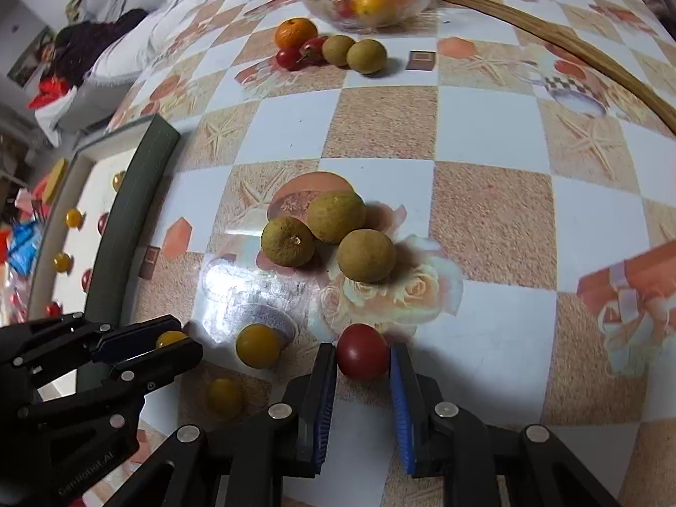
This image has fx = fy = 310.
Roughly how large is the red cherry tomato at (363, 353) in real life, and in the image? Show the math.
Real size ≈ 2.3 cm
Opposite edges: (363, 324), (363, 380)
Size in pixels = 380 − 324 = 56 px
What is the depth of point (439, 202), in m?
0.15
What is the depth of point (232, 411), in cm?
13.4
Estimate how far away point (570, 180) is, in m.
0.13
